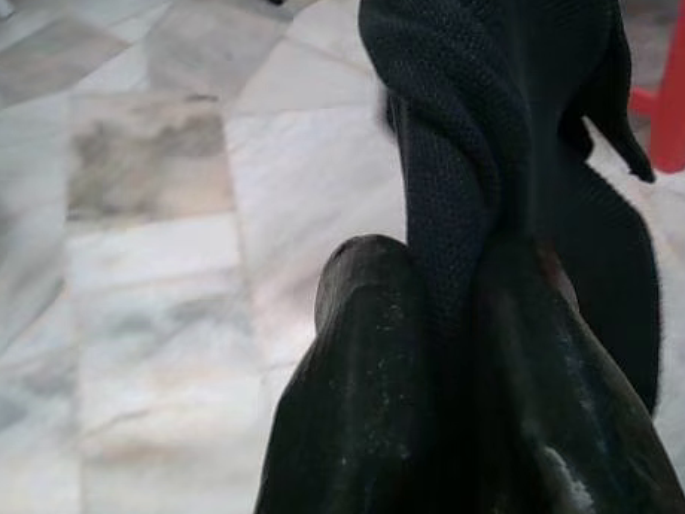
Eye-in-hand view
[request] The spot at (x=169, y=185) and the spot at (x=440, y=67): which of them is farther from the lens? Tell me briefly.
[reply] The spot at (x=169, y=185) is the farther one.
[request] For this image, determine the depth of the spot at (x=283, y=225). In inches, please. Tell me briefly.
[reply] I'd estimate 38.5 inches.
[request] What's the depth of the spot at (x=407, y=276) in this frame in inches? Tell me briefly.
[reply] Around 2.9 inches.
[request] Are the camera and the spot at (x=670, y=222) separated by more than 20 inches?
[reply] Yes
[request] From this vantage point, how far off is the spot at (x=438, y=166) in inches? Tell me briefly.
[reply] 3.1 inches, roughly.
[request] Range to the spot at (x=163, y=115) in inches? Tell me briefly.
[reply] 45.8 inches, roughly.
